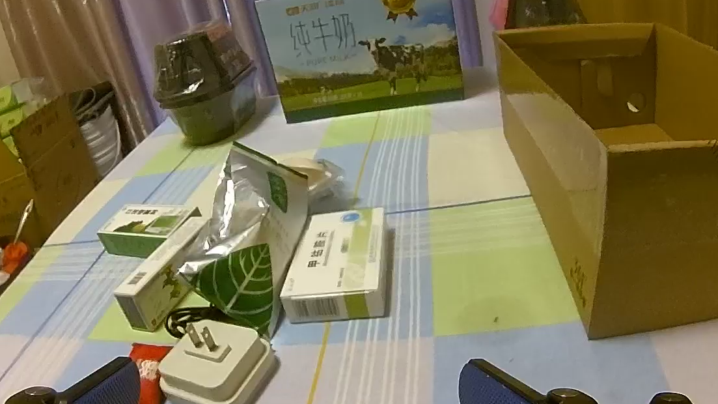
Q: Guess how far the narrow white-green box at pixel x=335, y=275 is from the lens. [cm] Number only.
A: 35
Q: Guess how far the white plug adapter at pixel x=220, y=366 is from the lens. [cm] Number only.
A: 29
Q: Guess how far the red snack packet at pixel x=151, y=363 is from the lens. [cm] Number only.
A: 32
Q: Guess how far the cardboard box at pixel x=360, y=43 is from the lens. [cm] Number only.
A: 64
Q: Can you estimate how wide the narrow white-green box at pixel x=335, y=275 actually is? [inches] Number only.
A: 3
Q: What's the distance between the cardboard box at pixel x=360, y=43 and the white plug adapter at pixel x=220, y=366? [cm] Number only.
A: 51
